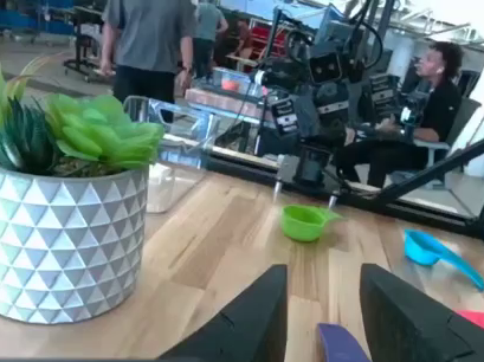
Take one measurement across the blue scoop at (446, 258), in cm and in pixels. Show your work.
True span ≈ 11.2 cm
Endpoints: (404, 241), (476, 271)
Span in pixels = √((476 − 404)² + (271 − 241)²) = 78 px
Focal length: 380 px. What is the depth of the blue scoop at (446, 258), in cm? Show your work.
Depth = focal length × true span / span in pixels = 380 × 11.2 / 78 = 54.6 cm
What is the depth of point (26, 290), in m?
0.283
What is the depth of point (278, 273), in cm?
9.9
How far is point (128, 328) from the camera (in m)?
0.322
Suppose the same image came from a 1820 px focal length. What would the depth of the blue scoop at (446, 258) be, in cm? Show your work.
Depth = focal length × true span / span in pixels = 1820 × 11.2 / 78 = 261.3 cm
